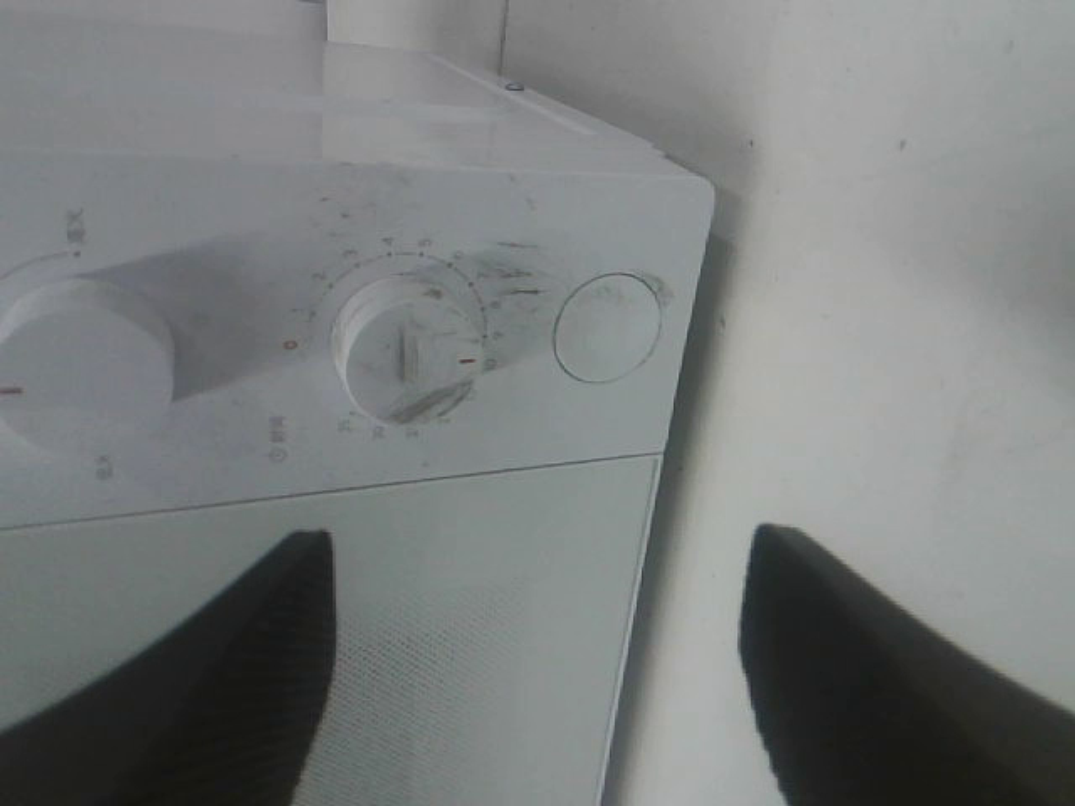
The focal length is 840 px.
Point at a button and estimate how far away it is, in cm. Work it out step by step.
Position in the image: (608, 328)
Edges: (565, 370), (649, 286)
Apparent size = sqrt((649 - 565)**2 + (370 - 286)**2) = 119 px
Actual size ~ 3.5 cm
Depth = focal length * actual size / apparent size = 840 * 3.5 / 119 = 24.7 cm
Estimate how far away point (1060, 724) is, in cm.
7.1
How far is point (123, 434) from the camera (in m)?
0.193
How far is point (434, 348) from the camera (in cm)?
21.2
